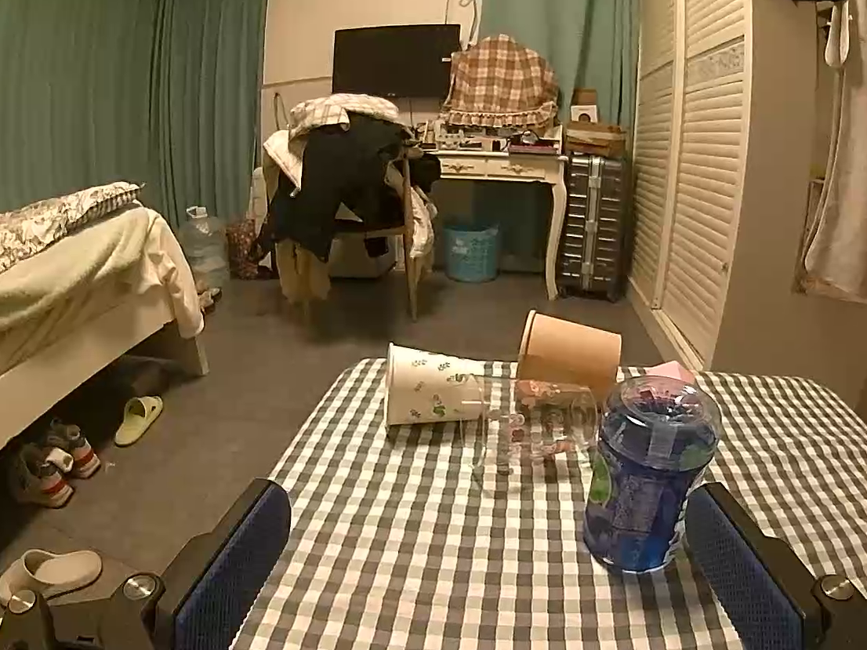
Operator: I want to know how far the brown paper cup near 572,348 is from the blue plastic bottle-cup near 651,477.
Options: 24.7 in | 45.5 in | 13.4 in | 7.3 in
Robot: 7.3 in
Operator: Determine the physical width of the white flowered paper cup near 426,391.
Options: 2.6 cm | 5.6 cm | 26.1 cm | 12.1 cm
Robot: 5.6 cm
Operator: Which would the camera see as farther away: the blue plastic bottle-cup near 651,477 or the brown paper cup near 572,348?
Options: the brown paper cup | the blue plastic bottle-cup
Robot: the brown paper cup
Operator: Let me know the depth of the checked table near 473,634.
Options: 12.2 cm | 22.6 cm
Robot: 22.6 cm
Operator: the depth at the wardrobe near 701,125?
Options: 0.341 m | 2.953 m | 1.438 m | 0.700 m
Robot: 1.438 m
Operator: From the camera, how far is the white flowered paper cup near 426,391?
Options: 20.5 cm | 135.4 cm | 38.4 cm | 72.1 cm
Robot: 38.4 cm
